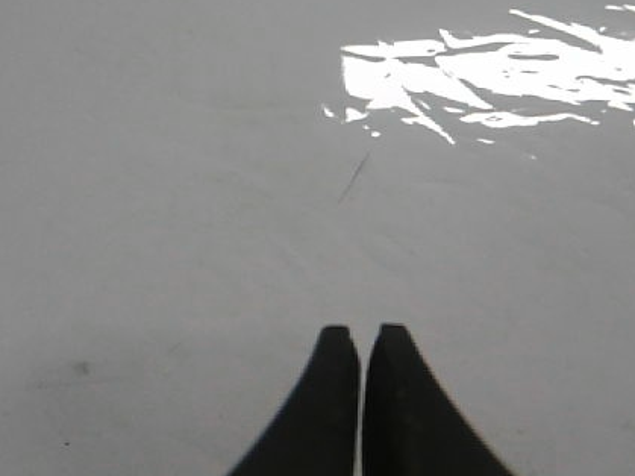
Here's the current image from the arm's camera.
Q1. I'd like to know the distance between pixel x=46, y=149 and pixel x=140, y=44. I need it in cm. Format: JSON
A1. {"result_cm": 4.2}

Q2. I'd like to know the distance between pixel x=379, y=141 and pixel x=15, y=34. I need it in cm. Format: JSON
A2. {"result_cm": 11.4}

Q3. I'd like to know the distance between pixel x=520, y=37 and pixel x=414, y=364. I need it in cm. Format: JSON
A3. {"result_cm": 15.9}

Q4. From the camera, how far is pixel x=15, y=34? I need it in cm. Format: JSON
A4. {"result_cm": 22.7}

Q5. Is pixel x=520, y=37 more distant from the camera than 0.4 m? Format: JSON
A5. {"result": false}

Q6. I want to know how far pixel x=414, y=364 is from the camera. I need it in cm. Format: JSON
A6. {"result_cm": 10.1}

